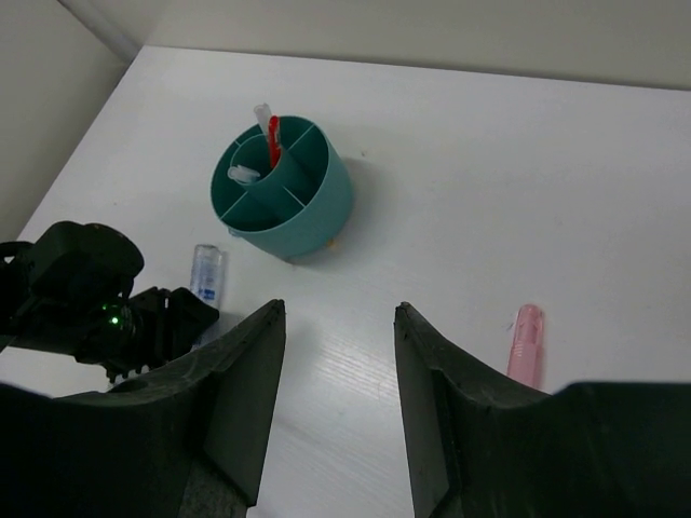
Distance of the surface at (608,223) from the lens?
About 41.2 centimetres.
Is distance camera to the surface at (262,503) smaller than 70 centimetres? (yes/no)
Yes.
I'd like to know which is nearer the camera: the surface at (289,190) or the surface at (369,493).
The surface at (369,493).
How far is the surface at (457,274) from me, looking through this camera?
About 44.5 centimetres.
